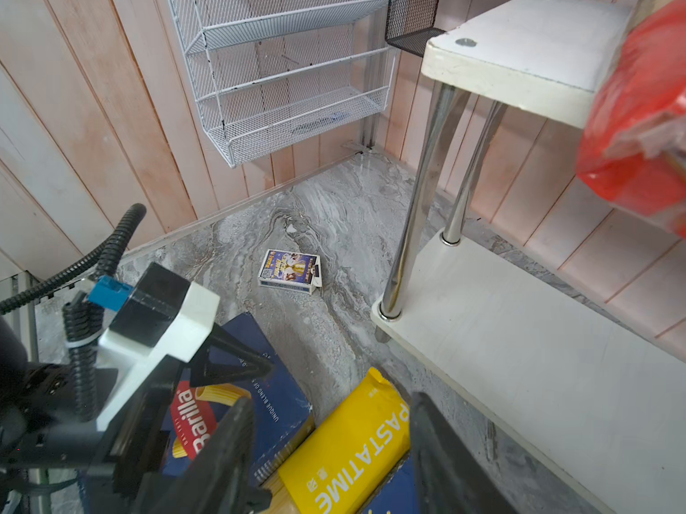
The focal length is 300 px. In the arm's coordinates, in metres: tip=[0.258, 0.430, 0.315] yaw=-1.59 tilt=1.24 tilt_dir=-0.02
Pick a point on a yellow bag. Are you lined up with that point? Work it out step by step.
Yellow bag: at (335, 470)
Where the gripper would land if lowered straight down: (325, 508)
Offset right in the image ≈ 0.010 m
Offset up in the image ≈ 0.025 m
Image right, in the arm's axes = (cos(yaw), sin(yaw)) = (cos(-1.59), sin(-1.59)) = (-0.019, -1.000)
Image up, in the arm's axes = (-sin(yaw), cos(yaw)) = (1.000, -0.019)
Move = offset right × image right + offset up × image up = 0.010 × (-0.019, -1.000) + 0.025 × (1.000, -0.019) = (0.025, -0.010) m
Goal = tip + move = (0.258, 0.430) + (0.025, -0.010) = (0.283, 0.420) m
Distance to move = √(0.025² + (-0.010)²) = 0.027 m
Lined up (within 0.02 m)? 0.027 ≥ 0.02, so no
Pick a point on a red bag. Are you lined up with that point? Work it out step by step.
Red bag: at (680, 147)
Where the gripper would land if lowered straight down: (325, 508)
Offset right in the image ≈ 0.083 m
Offset up in the image ≈ 0.033 m
Image right, in the arm's axes = (cos(yaw), sin(yaw)) = (cos(-1.59), sin(-1.59)) = (-0.019, -1.000)
Image up, in the arm's axes = (-sin(yaw), cos(yaw)) = (1.000, -0.019)
Move = offset right × image right + offset up × image up = 0.083 × (-0.019, -1.000) + 0.033 × (1.000, -0.019) = (0.031, -0.084) m
Goal = tip + move = (0.258, 0.430) + (0.031, -0.084) = (0.289, 0.346) m
Distance to move = √(0.031² + (-0.084)²) = 0.090 m
Lined up (within 0.02 m)? 0.090 ≥ 0.02, so no
